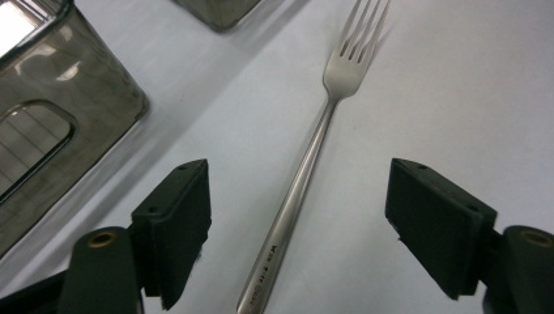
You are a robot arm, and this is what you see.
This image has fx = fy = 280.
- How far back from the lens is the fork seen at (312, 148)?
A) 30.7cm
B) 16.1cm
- B
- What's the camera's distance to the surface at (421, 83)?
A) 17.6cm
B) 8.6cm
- A
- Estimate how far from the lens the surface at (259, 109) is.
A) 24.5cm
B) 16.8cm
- B
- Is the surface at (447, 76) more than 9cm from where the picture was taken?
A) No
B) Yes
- B
